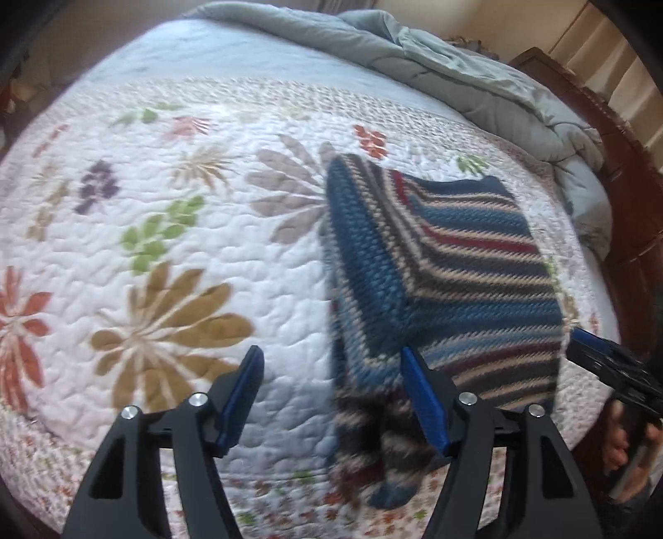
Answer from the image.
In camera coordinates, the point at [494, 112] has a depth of 51.5 cm.
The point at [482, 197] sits 22.5 cm from the camera.
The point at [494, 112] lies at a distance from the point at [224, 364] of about 87.1 cm.
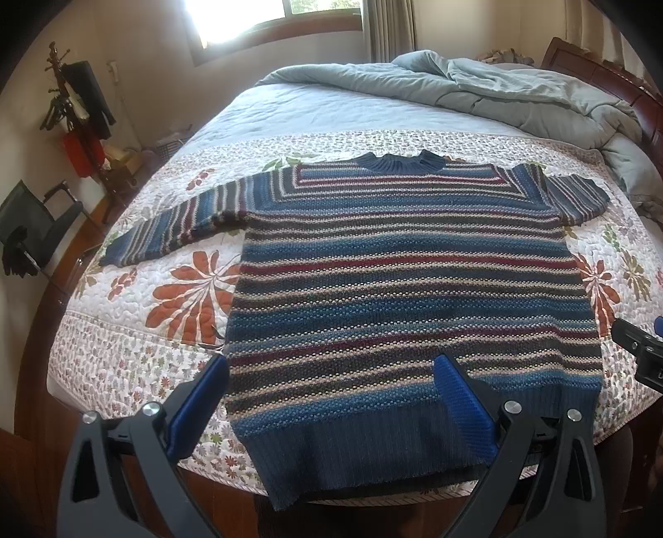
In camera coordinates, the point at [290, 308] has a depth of 28.8 cm.
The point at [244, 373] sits 24.5 cm from the camera.
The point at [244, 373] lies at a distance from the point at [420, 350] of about 18.6 cm.
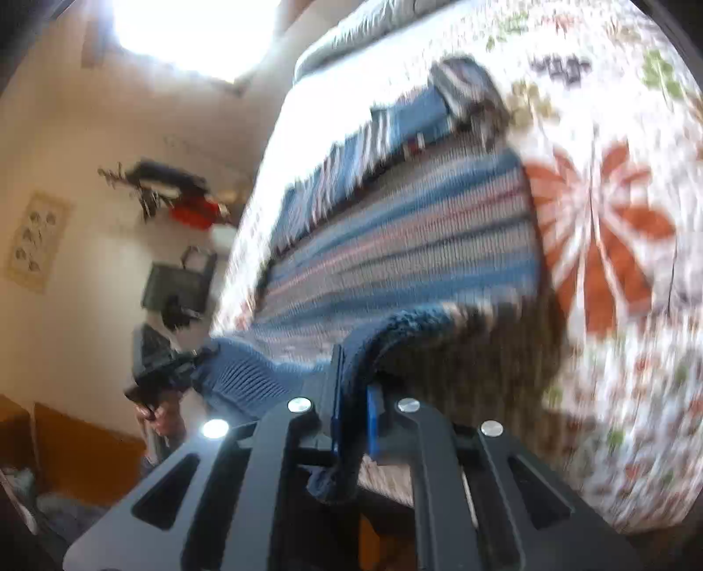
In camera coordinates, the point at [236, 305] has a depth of 69.3 cm.
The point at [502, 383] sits 16.7 cm from the camera.
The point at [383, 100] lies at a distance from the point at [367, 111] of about 4.7 cm.
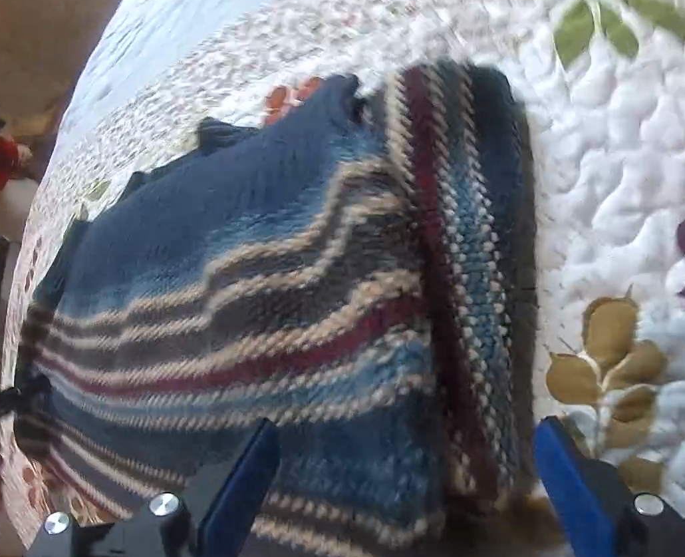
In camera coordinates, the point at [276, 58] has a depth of 30.9 cm.
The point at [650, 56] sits 13.1 cm from the camera.
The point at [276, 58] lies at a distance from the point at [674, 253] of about 31.8 cm.
